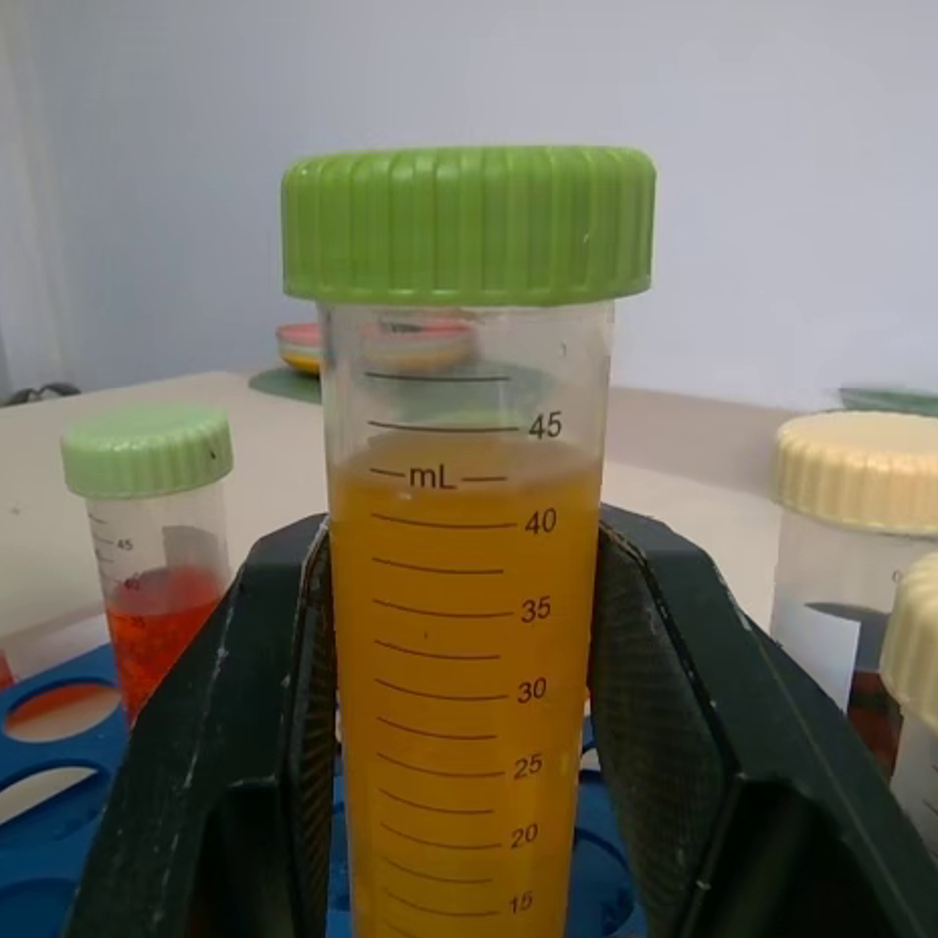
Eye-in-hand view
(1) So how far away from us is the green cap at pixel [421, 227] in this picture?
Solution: 64 mm.
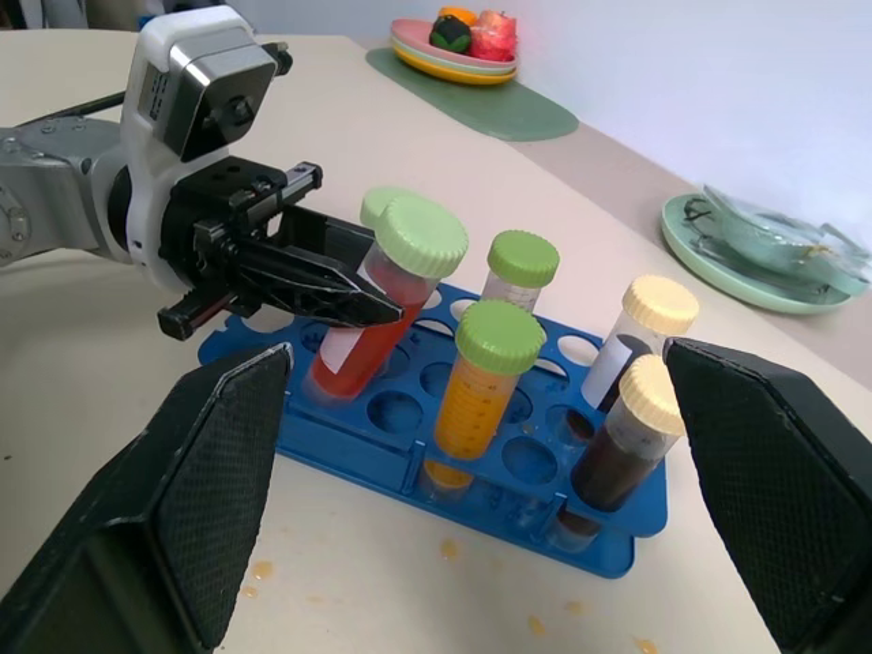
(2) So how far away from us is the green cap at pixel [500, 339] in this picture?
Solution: 210 mm.
